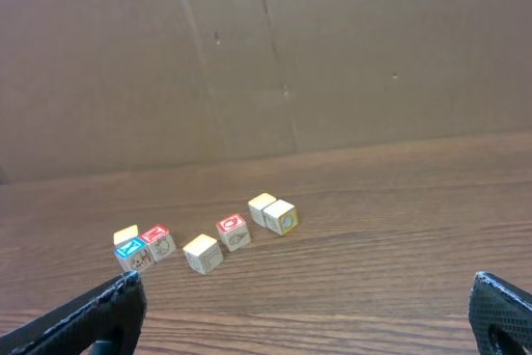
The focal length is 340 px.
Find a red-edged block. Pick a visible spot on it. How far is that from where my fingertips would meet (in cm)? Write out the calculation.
Where the fingertips would meet: at (304, 290), depth ≈ 9.5 cm
Red-edged block: at (157, 237), depth ≈ 42.7 cm
Forward = object depth − fingertip depth = 42.7 − 9.5 = 33.2 cm
Right of the fingertips ≈ -18.8 cm
Down from the fingertips ≈ 5.5 cm
Straight-line distance = √(forward² + right² + down²) = √(33.2² + (-18.8)² + 5.5²) = 38.5 cm
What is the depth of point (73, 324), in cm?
6.7
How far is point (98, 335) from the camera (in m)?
0.07
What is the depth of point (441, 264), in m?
0.34
